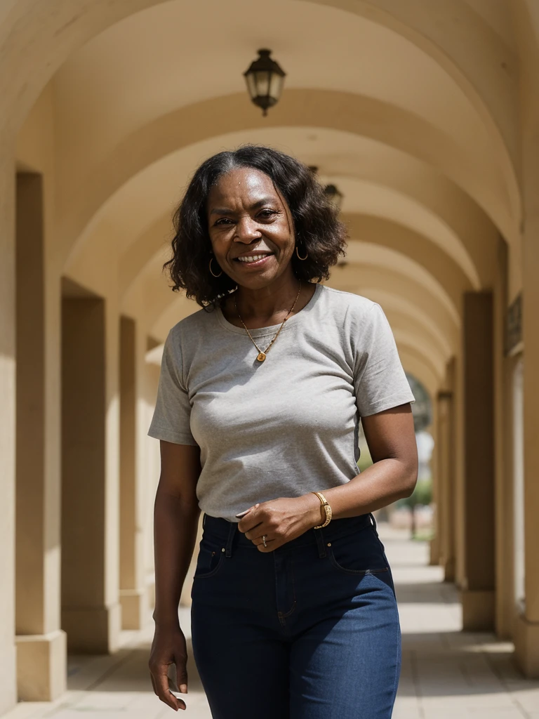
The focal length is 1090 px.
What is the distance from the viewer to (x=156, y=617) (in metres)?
2.42

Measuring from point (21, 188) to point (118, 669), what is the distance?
4365 millimetres

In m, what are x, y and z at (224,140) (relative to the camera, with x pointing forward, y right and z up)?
(10.68, -0.44, 2.15)

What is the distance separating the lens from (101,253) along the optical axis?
37.1ft

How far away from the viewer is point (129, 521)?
13.3 metres

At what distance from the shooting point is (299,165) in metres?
2.51

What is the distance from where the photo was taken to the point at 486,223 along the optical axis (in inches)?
465

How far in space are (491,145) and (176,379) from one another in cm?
700

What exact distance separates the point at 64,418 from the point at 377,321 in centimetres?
927

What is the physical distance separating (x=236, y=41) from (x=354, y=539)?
6718 mm

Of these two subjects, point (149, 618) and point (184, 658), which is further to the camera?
point (149, 618)

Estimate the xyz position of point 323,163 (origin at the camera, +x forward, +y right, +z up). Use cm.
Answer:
(1153, 57, 207)

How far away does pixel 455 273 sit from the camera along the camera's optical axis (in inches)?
556

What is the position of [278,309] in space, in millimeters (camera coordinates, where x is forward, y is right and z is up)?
(2451, 20, 113)

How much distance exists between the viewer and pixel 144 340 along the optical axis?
1424 centimetres

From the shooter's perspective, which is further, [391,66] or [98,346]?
[98,346]

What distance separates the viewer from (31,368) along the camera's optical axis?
809 centimetres

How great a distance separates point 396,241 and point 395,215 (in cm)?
49

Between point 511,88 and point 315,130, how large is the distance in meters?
3.26

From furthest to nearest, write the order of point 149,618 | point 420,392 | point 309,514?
point 420,392 > point 149,618 > point 309,514

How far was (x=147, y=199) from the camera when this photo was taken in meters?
11.8

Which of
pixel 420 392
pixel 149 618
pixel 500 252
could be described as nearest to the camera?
pixel 500 252

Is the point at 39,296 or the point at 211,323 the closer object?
the point at 211,323
